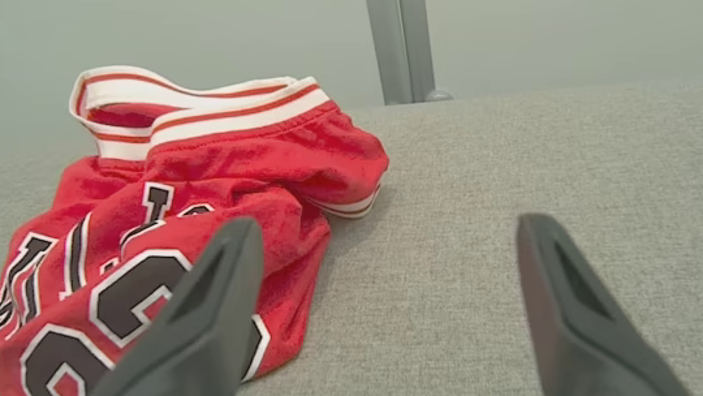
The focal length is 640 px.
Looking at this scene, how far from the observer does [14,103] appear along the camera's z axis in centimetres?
94.9

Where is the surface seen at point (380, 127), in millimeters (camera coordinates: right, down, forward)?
(22, -52, 474)

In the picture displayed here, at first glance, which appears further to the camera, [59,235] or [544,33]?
[544,33]

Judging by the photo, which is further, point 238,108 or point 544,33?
point 544,33

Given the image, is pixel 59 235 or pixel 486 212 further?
pixel 486 212

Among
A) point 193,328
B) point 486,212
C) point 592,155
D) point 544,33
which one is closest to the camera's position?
point 193,328

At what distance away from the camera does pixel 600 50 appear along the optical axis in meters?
0.785

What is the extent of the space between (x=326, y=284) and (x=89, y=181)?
0.134 m

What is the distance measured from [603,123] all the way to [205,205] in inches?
10.58

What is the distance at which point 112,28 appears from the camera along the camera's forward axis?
86.3cm

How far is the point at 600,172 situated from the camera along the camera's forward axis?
0.358m

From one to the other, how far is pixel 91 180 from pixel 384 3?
21.60 inches

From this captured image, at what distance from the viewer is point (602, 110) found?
0.439 metres

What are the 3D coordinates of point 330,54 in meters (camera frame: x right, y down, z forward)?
(-0.028, -0.188, 0.838)

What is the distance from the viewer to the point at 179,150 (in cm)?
30.5

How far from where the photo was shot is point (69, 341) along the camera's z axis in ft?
0.829

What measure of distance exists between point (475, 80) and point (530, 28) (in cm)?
9.5

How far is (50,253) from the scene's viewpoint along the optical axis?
0.279 metres

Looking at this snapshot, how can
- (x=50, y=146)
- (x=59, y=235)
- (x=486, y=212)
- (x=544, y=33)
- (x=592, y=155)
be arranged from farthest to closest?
1. (x=544, y=33)
2. (x=50, y=146)
3. (x=592, y=155)
4. (x=486, y=212)
5. (x=59, y=235)

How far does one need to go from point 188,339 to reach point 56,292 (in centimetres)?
21.3

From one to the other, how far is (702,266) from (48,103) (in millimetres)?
906

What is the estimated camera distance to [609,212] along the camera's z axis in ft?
1.067

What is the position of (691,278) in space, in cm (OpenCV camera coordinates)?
(14.9, 3.5, 27.7)
